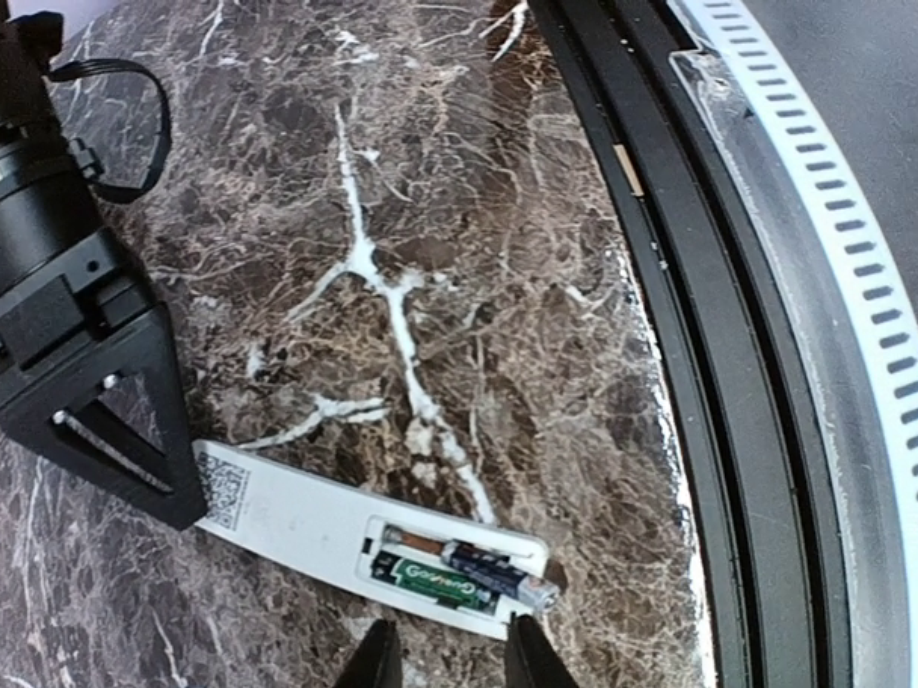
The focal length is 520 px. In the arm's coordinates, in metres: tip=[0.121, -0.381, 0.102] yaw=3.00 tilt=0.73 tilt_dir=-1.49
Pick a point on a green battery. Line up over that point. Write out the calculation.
Green battery: pixel (456, 592)
Going straight down, the gripper lands at: (492, 589)
Error right in the image ≈ -0.013 m
Error up in the image ≈ -0.002 m
Image right, in the arm's axes = (cos(yaw), sin(yaw)) = (cos(3.00), sin(3.00)) = (-0.990, 0.141)
Image up, in the arm's axes = (-sin(yaw), cos(yaw)) = (-0.141, -0.990)
Move = error right × image right + error up × image up = -0.013 × (-0.990, 0.141) + (-0.002) × (-0.141, -0.990) = (0.013, 0.000) m
Goal = tip + move = (0.121, -0.381) + (0.013, 0.000) = (0.134, -0.381) m
Length of the move = √(0.013² + 0.000²) = 0.013 m
Already lined up (within 0.02 m)? 0.013 < 0.02, so yes
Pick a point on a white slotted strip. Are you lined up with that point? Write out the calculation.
White slotted strip: pixel (855, 245)
Going straight down, the gripper lands at: (492, 589)
Error right in the image ≈ 0.167 m
Error up in the image ≈ 0.123 m
Image right, in the arm's axes = (cos(yaw), sin(yaw)) = (cos(3.00), sin(3.00)) = (-0.990, 0.141)
Image up, in the arm's axes = (-sin(yaw), cos(yaw)) = (-0.141, -0.990)
Move = error right × image right + error up × image up = 0.167 × (-0.990, 0.141) + 0.123 × (-0.141, -0.990) = (-0.183, -0.098) m
Goal = tip + move = (0.121, -0.381) + (-0.183, -0.098) = (-0.062, -0.479) m
Length of the move = √((-0.183)² + (-0.098)²) = 0.208 m
Lined up (within 0.02 m)? 0.208 ≥ 0.02, so no
